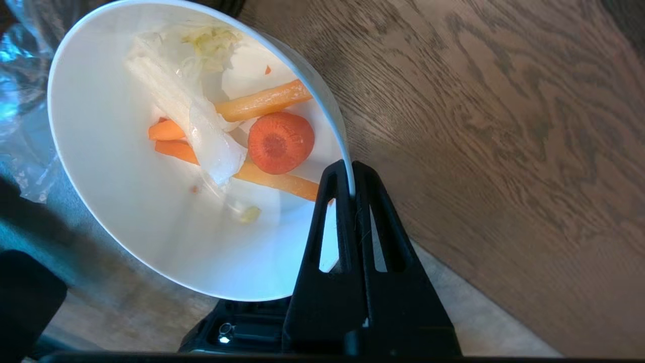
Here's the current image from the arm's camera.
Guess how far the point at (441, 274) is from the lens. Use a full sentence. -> The range from the camera to the point at (441, 274) is 69.6 cm.
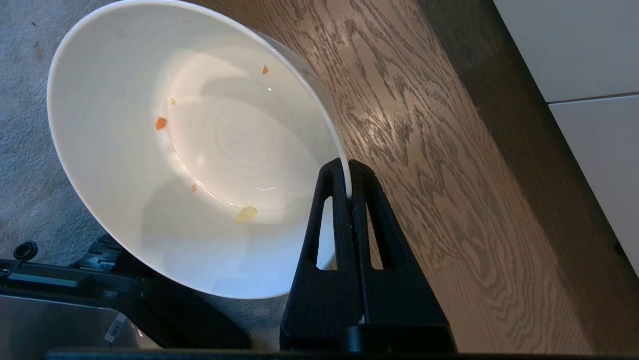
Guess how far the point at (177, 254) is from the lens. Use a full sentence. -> The range from the camera to the point at (177, 254) is 17.7 cm.
